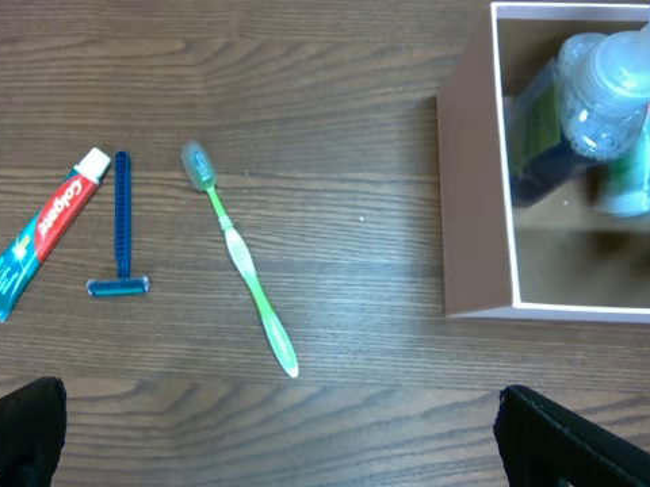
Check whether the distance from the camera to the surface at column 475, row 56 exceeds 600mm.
No
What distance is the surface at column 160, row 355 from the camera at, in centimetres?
31.1
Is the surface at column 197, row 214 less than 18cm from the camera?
No
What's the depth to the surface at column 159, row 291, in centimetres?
32.1
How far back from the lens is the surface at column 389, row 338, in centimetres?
32.8
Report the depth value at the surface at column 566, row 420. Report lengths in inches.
3.1
